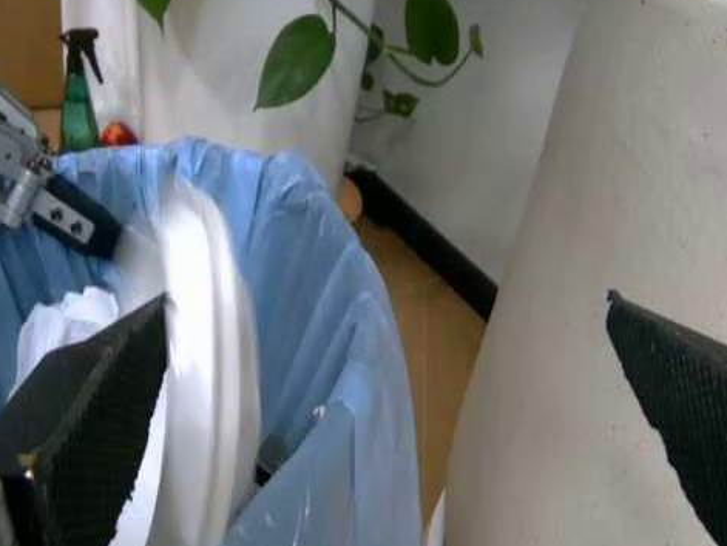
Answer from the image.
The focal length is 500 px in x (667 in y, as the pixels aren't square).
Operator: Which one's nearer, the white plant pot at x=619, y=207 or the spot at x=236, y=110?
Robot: For the white plant pot at x=619, y=207 versus the spot at x=236, y=110, closer to the camera is the white plant pot at x=619, y=207.
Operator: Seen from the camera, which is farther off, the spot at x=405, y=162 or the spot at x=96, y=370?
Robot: Between the spot at x=405, y=162 and the spot at x=96, y=370, the more distant from the lens is the spot at x=405, y=162.
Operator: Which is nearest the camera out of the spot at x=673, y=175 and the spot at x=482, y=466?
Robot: Out of the spot at x=673, y=175 and the spot at x=482, y=466, closest to the camera is the spot at x=673, y=175.
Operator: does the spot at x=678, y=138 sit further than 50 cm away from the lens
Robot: No.
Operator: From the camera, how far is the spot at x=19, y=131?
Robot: The distance between the lens and the spot at x=19, y=131 is 21.4 cm.
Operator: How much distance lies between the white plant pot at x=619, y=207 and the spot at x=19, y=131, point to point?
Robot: The segment joining the white plant pot at x=619, y=207 and the spot at x=19, y=131 has a length of 27.9 cm.
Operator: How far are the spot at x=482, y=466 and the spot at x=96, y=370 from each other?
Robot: The estimated distance from the spot at x=96, y=370 to the spot at x=482, y=466 is 32.2 cm.
